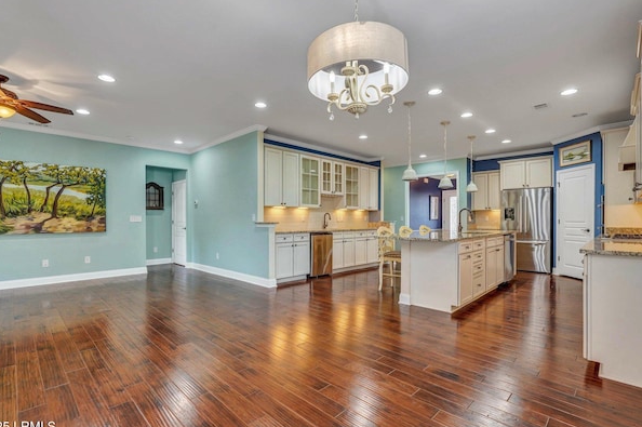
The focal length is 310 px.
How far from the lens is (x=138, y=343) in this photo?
282 centimetres

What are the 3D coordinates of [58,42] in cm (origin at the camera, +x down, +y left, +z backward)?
(-147, 226, -268)

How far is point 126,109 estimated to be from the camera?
436 cm

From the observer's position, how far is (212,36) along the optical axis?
2600 millimetres

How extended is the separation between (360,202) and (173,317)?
510 centimetres

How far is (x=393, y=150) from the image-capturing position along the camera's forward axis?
23.2 feet

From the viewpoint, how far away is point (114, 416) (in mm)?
1770

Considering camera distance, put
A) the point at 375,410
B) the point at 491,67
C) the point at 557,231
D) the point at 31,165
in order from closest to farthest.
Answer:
the point at 375,410
the point at 491,67
the point at 31,165
the point at 557,231

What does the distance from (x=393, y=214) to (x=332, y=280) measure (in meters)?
3.53

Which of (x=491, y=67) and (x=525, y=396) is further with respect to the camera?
(x=491, y=67)

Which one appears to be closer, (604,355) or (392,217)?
(604,355)

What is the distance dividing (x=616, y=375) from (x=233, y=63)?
4.01 m

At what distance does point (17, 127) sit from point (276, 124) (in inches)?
166

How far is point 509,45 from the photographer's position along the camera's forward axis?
9.16 ft

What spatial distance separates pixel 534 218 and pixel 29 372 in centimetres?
789

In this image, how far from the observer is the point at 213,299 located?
431 centimetres

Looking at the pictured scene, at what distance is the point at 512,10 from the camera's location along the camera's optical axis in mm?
2310

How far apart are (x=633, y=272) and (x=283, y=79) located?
3402 mm

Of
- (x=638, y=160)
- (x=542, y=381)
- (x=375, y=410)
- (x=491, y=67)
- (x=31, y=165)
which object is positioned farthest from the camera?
(x=31, y=165)

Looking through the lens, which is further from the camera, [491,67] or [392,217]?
[392,217]

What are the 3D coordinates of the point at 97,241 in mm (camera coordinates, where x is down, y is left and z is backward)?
(531, 4206, -5821)

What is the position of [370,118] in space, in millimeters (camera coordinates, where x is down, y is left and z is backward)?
(-1449, -746, -4818)

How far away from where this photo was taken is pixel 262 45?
2754 mm
